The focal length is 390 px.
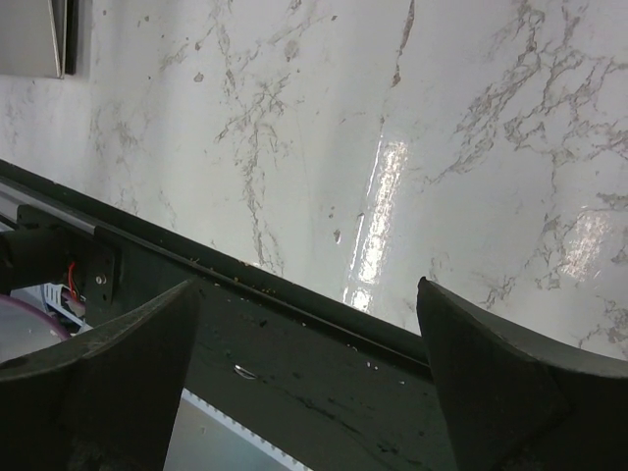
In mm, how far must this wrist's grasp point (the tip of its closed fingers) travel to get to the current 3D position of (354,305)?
133

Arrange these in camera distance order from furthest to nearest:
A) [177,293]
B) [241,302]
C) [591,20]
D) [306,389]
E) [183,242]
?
[183,242]
[241,302]
[306,389]
[591,20]
[177,293]

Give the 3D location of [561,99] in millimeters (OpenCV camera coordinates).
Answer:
(132, -72, 201)

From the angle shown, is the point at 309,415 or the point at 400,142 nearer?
the point at 400,142

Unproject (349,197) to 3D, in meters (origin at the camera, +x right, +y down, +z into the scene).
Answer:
(0.026, -0.027, 0.266)

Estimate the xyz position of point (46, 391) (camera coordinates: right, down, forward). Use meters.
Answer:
(-0.045, 0.026, 0.064)

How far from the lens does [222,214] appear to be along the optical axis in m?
0.326

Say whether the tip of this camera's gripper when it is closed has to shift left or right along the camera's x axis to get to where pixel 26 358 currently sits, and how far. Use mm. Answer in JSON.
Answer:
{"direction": "left", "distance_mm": 59}

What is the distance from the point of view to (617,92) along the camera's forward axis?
18.9 cm

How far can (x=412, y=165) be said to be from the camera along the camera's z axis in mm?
243

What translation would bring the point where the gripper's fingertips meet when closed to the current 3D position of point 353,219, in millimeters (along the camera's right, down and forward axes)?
(31, -33, 118)

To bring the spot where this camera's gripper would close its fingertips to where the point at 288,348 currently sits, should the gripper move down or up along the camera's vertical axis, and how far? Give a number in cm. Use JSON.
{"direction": "down", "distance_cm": 6.9}

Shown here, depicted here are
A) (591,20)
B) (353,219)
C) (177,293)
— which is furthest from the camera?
(353,219)

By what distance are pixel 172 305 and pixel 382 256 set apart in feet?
0.546

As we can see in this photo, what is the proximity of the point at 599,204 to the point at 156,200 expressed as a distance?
1.123ft

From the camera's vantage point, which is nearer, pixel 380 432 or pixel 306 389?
pixel 380 432

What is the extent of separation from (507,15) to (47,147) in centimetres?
48.3

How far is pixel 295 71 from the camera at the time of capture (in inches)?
10.86

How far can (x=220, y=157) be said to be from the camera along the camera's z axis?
32.0 cm

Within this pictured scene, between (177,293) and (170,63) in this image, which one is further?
(170,63)

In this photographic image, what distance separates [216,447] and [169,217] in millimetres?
223

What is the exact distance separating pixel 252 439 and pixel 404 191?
0.826 feet

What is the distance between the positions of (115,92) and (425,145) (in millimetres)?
311

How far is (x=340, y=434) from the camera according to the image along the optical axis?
11.35 inches

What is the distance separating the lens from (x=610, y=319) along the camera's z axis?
20.1 cm

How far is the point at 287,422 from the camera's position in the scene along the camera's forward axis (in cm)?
31.2

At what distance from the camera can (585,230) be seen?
202mm
